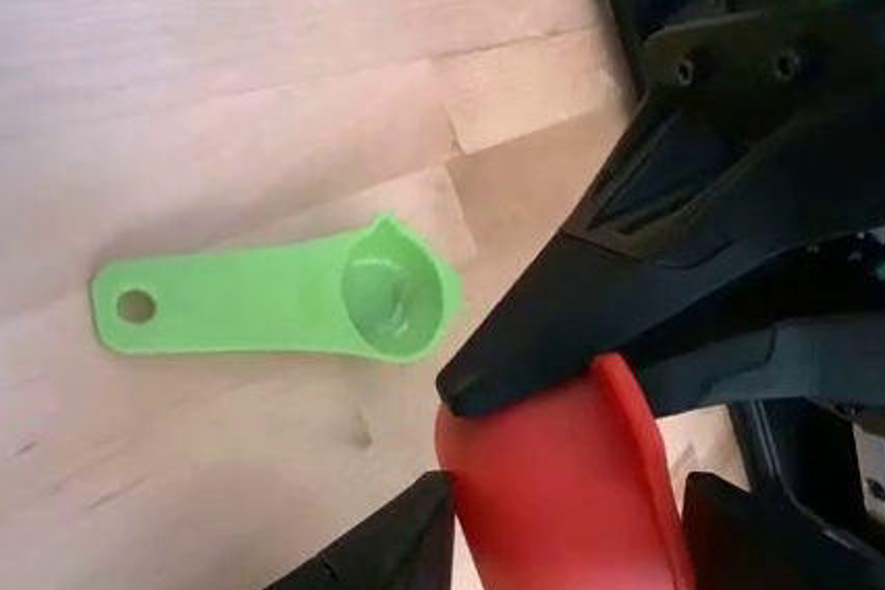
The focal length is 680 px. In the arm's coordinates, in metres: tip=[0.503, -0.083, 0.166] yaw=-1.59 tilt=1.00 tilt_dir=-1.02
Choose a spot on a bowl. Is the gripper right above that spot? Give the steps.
Bowl: at (559, 528)
Where the gripper would land: (566, 498)
Offset right in the image ≈ -0.004 m
Offset up in the image ≈ -0.005 m
Image right, in the arm's axes = (cos(yaw), sin(yaw)) = (cos(-1.59), sin(-1.59)) = (-0.019, -1.000)
Image up, in the arm's axes = (-sin(yaw), cos(yaw)) = (1.000, -0.019)
Move = offset right · image right + offset up · image up = -0.004 · (-0.019, -1.000) + (-0.005) · (1.000, -0.019) = (-0.005, 0.004) m
Goal = tip + move = (0.503, -0.083) + (-0.005, 0.004) = (0.498, -0.079) m
Length of the move = √((-0.005)² + 0.004²) = 0.006 m
Lined up (within 0.02 m)? 0.006 < 0.02, so yes
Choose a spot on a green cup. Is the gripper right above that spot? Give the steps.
Green cup: at (283, 308)
Where the gripper would land: (566, 498)
Offset right in the image ≈ 0.037 m, ignoring height (the point only appears left of the landing spot because of the viewpoint)
Offset up in the image ≈ 0.059 m
Image right, in the arm's axes = (cos(yaw), sin(yaw)) = (cos(-1.59), sin(-1.59)) = (-0.019, -1.000)
Image up, in the arm's axes = (-sin(yaw), cos(yaw)) = (1.000, -0.019)
Move = offset right · image right + offset up · image up = 0.037 · (-0.019, -1.000) + 0.059 · (1.000, -0.019) = (0.058, -0.038) m
Goal = tip + move = (0.503, -0.083) + (0.058, -0.038) = (0.561, -0.121) m
Length of the move = √(0.058² + (-0.038)²) = 0.069 m
Lined up (within 0.02 m)? 0.069 ≥ 0.02, so no
